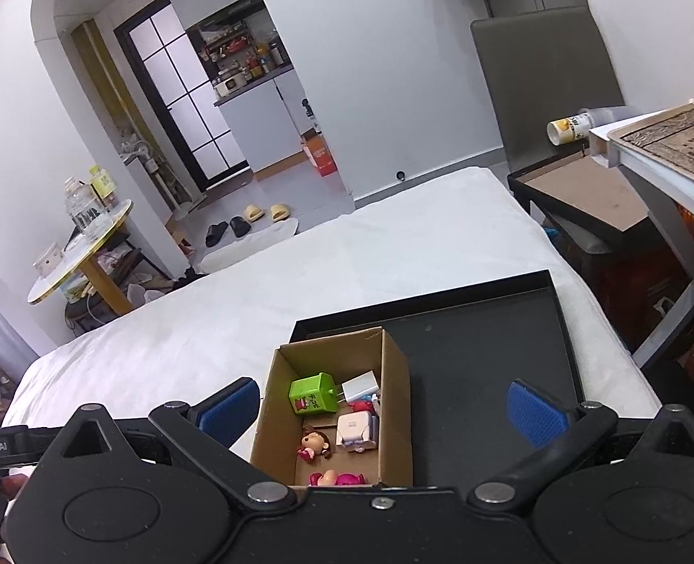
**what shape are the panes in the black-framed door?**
rectangular

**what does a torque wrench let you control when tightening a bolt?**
how much torque is applied

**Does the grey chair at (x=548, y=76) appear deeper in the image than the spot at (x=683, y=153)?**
Yes

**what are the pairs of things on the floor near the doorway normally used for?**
wearing on your feet

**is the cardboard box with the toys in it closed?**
no, it's open

